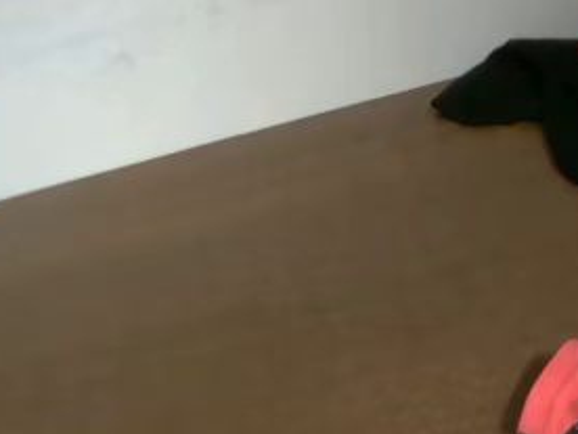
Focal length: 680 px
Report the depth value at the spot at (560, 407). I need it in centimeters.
28.4 cm, roughly.

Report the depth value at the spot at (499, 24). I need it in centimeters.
60.5 cm, roughly.

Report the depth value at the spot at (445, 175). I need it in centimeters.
48.2 cm, roughly.

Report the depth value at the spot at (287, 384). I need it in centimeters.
34.5 cm, roughly.

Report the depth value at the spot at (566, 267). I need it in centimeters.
37.3 cm, roughly.

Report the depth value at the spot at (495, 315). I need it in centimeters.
35.4 cm, roughly.

